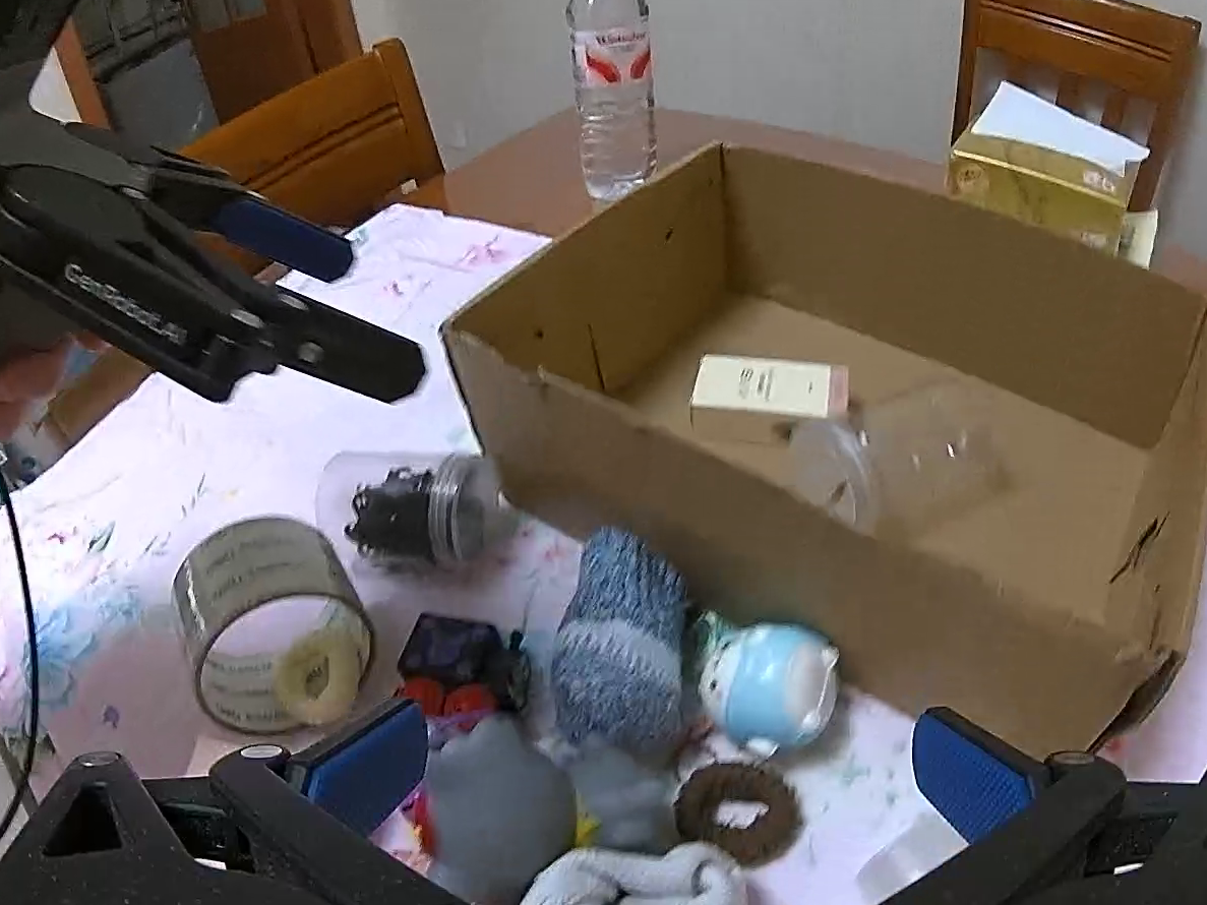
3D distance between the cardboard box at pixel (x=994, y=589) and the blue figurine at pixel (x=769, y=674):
86 mm
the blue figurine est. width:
51 mm
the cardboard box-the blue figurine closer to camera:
The cardboard box
